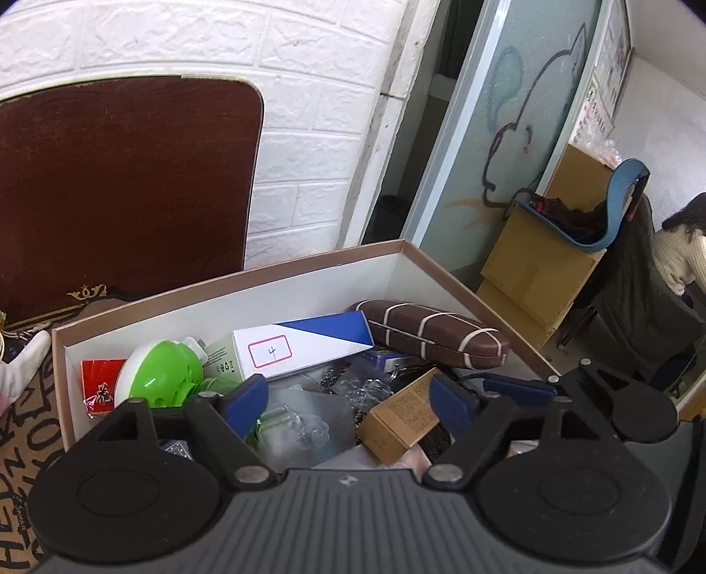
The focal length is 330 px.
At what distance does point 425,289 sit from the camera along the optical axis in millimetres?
305

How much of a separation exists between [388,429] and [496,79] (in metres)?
0.685

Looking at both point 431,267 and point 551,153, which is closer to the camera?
point 431,267

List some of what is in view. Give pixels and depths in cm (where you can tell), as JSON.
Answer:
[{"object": "clear packet", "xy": [305, 426]}, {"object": "round container", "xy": [161, 375], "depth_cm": 14.1}, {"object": "cardboard box", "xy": [336, 283], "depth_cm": 28.2}, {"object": "striped case", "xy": [435, 334], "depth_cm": 23.2}, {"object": "long carton", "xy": [305, 342], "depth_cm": 21.1}]

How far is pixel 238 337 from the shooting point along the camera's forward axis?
17.9cm

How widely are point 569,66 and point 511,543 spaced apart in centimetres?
123.7

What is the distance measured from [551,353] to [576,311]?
1.731ft

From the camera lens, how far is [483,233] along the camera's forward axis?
3.116ft

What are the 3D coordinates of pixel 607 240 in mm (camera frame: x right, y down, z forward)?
(685, -154, 655)

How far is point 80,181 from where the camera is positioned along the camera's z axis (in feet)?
0.669

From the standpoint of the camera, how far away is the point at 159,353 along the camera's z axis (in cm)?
14.7

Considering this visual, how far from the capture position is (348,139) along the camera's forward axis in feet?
1.446

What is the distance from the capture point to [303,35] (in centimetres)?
28.9

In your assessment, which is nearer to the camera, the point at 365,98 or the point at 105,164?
the point at 105,164

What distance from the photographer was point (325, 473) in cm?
6.0

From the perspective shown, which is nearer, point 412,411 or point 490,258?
point 412,411

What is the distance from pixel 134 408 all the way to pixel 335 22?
0.433 m

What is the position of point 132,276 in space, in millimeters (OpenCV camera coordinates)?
(-231, -24, 298)
